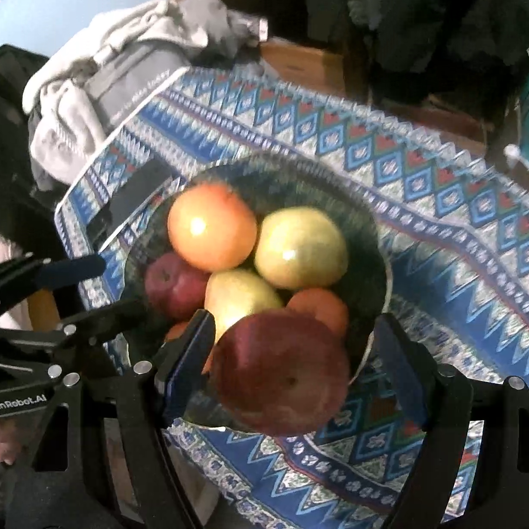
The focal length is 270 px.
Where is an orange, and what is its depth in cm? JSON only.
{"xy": [211, 227], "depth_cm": 16.4}
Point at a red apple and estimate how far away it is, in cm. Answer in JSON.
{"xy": [280, 368], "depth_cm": 11.1}
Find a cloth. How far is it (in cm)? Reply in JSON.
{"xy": [196, 28], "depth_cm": 44.0}
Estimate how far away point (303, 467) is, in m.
0.147
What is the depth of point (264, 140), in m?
0.310
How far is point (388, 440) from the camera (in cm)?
15.0
